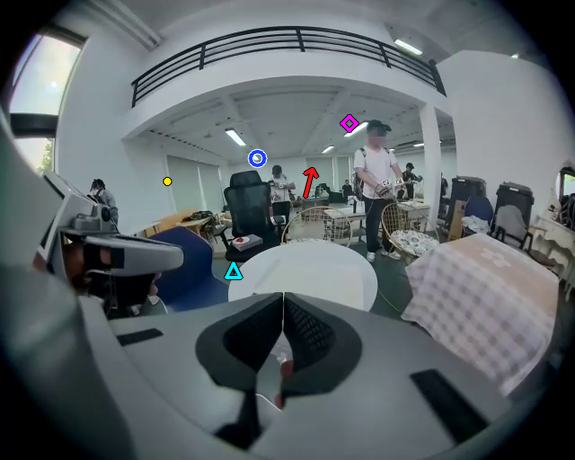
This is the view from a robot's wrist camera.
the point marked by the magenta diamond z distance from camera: 9.9 ft
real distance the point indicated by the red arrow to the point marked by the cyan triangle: 16.2 ft
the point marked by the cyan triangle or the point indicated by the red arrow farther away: the point indicated by the red arrow
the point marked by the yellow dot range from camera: 8.3 ft
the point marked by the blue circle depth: 16.3 ft
